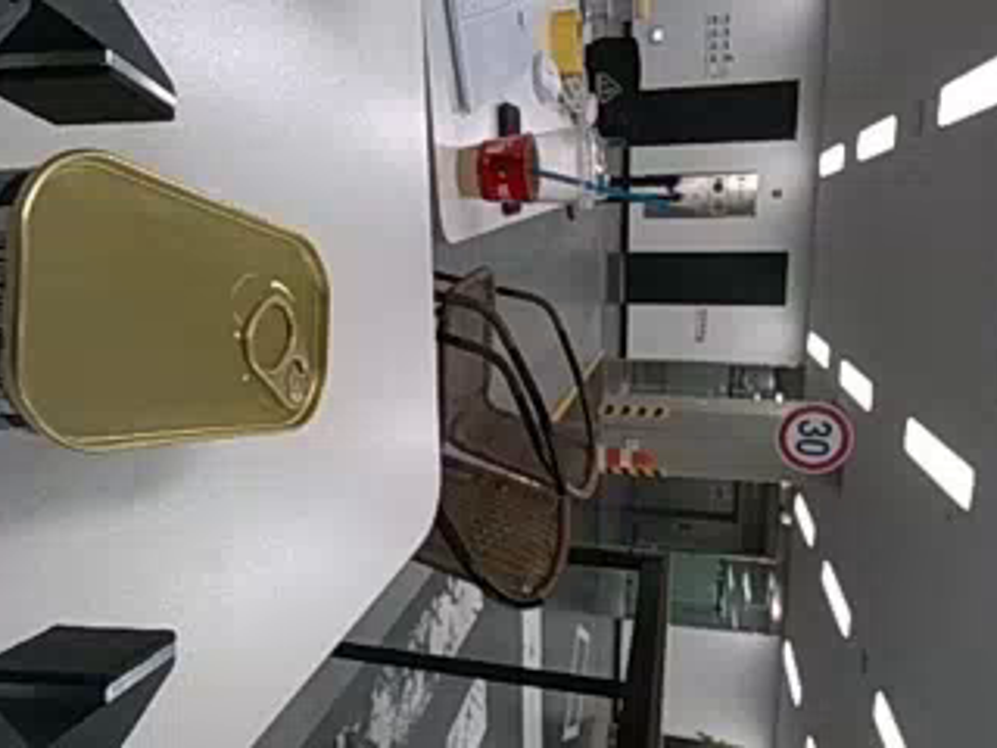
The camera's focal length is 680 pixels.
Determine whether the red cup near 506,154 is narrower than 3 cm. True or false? false
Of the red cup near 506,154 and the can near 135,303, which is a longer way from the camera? The red cup, it's more distant.
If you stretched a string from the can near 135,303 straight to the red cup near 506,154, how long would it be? roughly 66.4 cm
